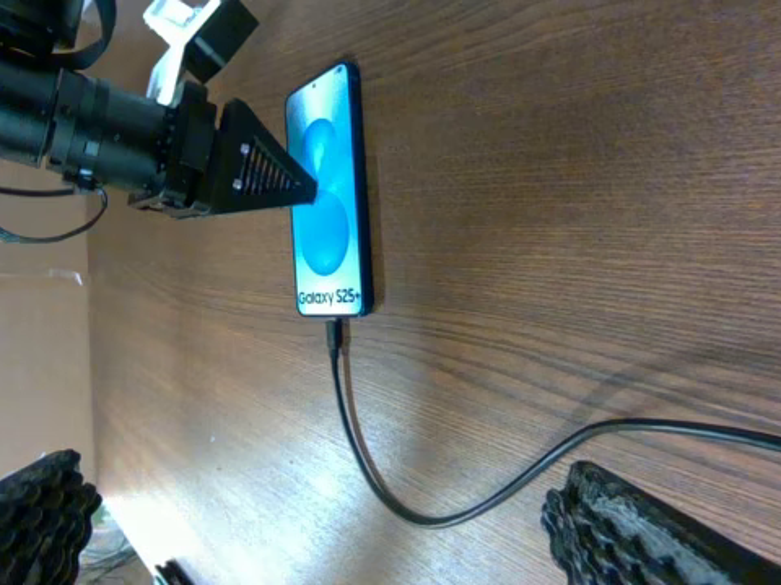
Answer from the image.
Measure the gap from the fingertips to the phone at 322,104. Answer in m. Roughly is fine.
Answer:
0.29
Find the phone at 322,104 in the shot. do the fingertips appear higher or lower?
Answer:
lower
